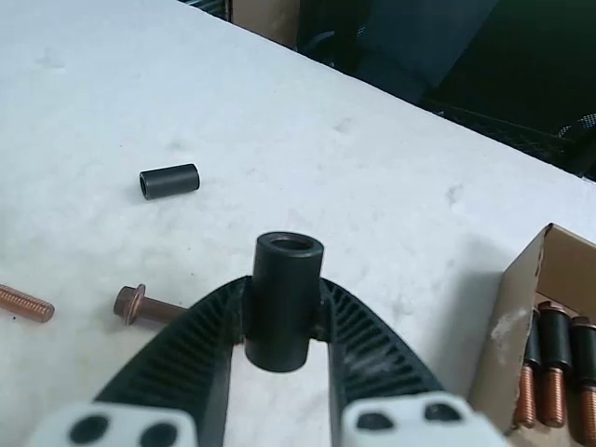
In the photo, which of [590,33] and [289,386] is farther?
[590,33]

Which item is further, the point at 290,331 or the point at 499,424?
the point at 499,424

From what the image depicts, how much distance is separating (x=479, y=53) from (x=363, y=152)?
0.18 metres

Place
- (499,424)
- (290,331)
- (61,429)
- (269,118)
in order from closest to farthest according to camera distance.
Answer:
(61,429) < (290,331) < (499,424) < (269,118)

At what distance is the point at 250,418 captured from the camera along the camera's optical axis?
190 mm

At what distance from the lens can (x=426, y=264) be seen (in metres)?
0.28

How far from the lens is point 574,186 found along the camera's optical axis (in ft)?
1.24

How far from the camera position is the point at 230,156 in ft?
1.03

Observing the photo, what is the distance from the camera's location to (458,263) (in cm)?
28.3

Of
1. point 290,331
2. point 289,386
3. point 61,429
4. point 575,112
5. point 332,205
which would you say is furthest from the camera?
point 575,112

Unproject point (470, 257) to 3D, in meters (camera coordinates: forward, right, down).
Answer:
(0.289, 0.121, 0.027)

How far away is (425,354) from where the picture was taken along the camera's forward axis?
231 mm

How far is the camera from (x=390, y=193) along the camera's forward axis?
12.61 inches

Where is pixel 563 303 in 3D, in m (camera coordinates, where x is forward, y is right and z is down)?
(0.273, 0.174, 0.055)

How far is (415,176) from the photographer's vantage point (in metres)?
0.34

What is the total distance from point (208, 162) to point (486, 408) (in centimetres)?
22.5

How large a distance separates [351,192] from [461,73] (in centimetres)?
22.5

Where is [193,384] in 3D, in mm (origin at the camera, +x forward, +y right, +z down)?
(87, -20, 34)

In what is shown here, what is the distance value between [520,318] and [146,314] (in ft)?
0.59

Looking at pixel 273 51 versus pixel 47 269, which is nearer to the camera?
pixel 47 269

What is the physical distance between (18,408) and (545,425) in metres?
0.24

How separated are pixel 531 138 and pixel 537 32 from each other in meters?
0.11

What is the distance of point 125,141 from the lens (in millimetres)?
303
